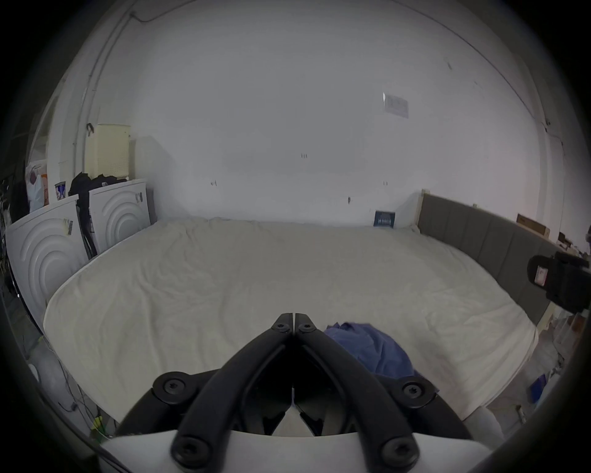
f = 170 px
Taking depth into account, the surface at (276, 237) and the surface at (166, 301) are 59.8 cm apart.
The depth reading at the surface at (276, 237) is 88.8 cm.
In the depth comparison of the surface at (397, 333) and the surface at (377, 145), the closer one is the surface at (397, 333).
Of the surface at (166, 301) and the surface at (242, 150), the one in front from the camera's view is the surface at (166, 301).
